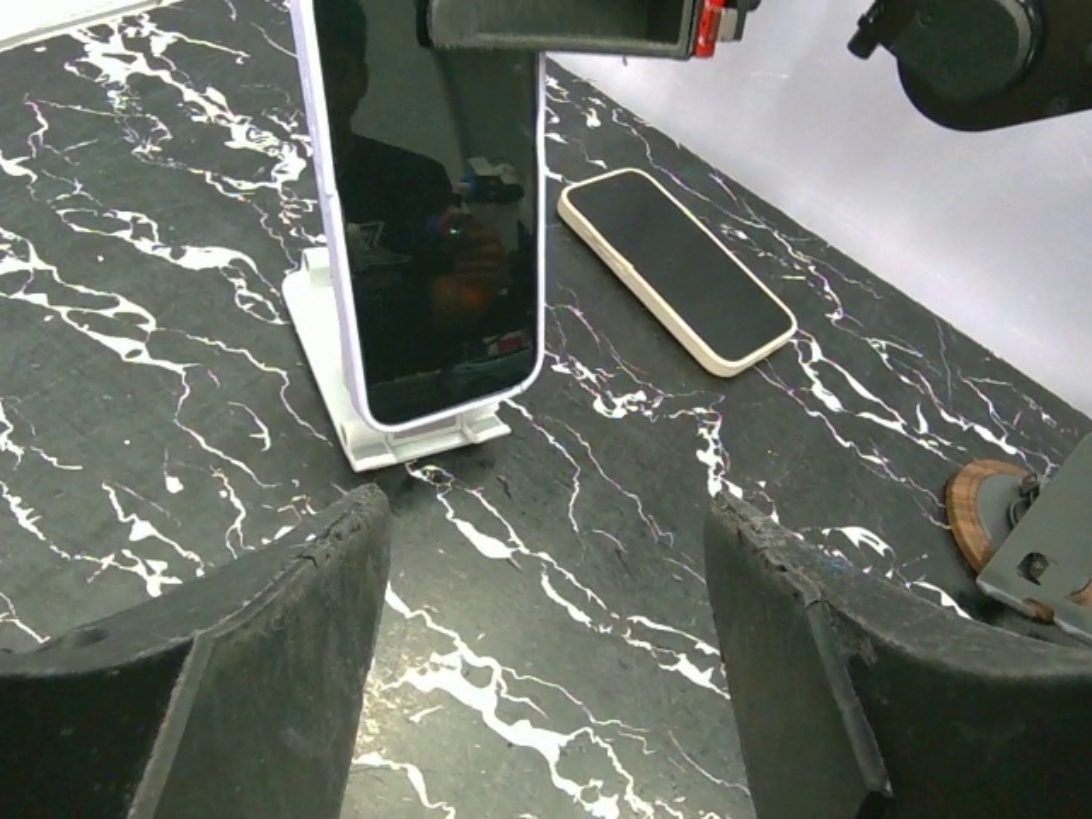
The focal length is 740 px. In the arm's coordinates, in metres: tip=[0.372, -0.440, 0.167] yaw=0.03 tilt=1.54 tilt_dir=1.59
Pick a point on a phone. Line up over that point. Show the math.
Phone: pixel (434, 222)
Spot straight below the gripper: (423, 712)
Offset right in the image ≈ -0.030 m
Offset up in the image ≈ 0.112 m
Image right, in the arm's axes = (cos(yaw), sin(yaw)) = (cos(0.03), sin(0.03)) = (1.000, 0.030)
Image up, in the arm's axes = (-sin(yaw), cos(yaw)) = (-0.030, 1.000)
Move = offset right · image right + offset up · image up = -0.030 · (1.000, 0.030) + 0.112 · (-0.030, 1.000) = (-0.033, 0.111) m
Goal = tip + move = (0.372, -0.440) + (-0.033, 0.111) = (0.339, -0.329) m
Length of the move = √((-0.033)² + 0.111²) = 0.116 m
Already lined up (within 0.02 m)? 0.116 ≥ 0.02, so no
